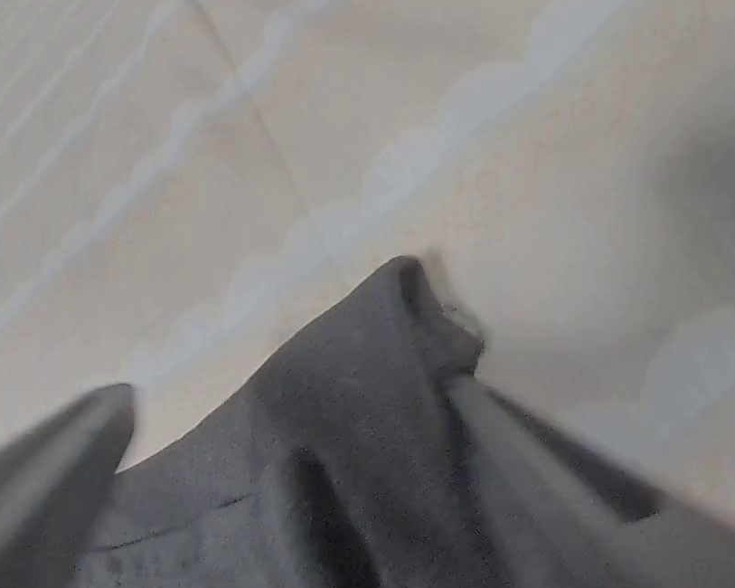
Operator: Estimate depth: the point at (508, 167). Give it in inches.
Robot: 4.3
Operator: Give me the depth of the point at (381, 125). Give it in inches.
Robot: 5.0
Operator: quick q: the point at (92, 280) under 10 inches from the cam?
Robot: Yes.
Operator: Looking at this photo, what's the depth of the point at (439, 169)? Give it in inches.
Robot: 4.6
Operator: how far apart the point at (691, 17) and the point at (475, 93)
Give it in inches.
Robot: 2.3
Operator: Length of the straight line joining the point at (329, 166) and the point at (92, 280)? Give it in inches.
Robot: 4.7
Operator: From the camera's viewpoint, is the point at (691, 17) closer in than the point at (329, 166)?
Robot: Yes.
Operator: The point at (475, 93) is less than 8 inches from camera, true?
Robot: Yes.
